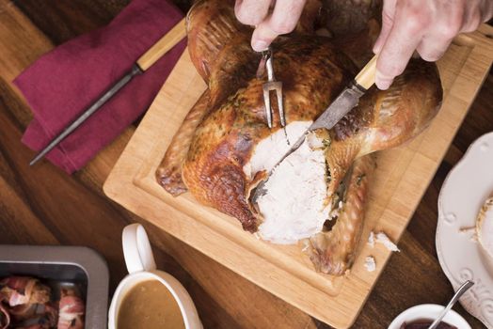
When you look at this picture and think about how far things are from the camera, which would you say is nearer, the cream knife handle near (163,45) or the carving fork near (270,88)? the carving fork
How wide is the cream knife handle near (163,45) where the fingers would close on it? about 21 millimetres
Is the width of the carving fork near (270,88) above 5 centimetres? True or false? false
